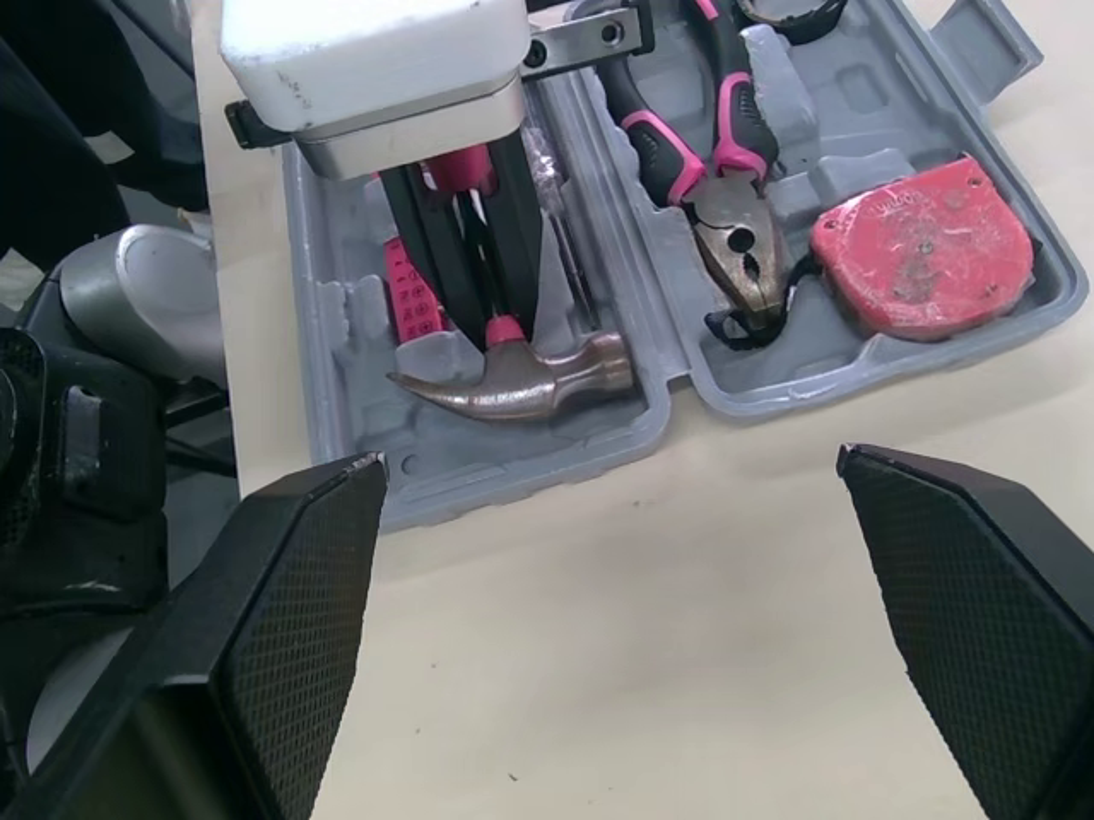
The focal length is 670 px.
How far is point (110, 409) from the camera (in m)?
0.33
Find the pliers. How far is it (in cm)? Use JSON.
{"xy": [735, 214], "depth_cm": 22.9}
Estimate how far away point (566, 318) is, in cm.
22.6
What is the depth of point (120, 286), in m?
0.36
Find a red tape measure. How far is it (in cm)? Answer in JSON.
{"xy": [923, 250], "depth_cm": 20.7}
